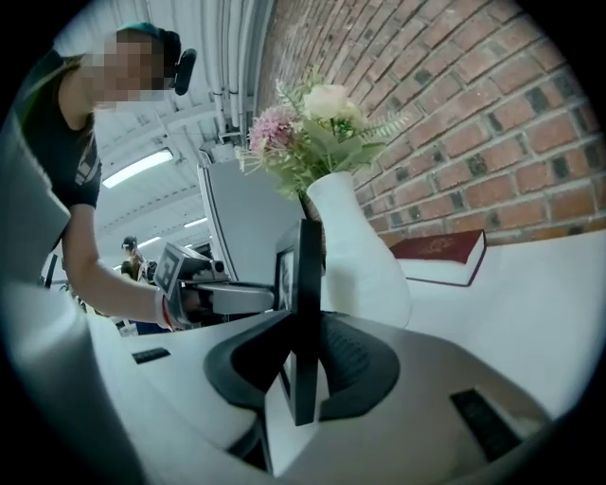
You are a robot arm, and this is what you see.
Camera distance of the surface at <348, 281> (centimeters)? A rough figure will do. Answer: Roughly 14cm.
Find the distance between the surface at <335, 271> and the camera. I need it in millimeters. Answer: 156mm.
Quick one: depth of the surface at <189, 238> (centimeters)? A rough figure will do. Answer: Estimated at 402cm.
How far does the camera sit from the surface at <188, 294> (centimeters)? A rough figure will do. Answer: Around 15cm.
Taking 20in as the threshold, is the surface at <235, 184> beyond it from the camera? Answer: Yes
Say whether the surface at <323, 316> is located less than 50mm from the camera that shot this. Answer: No
